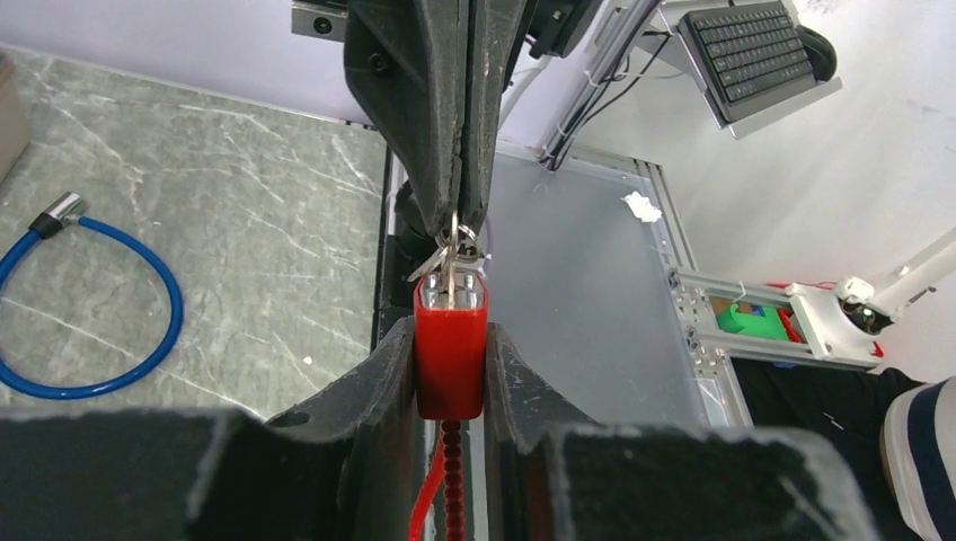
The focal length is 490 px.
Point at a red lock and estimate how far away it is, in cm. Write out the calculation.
Location: (449, 326)
Edge pixels: (450, 296), (450, 418)
Apparent span = 418 - 296 = 122 px
True span ~ 3.1 cm
Depth = focal length * true span / apparent span = 490 * 3.1 / 122 = 12.5 cm
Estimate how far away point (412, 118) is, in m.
0.143
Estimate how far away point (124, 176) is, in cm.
63.1
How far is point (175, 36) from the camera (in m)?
0.727
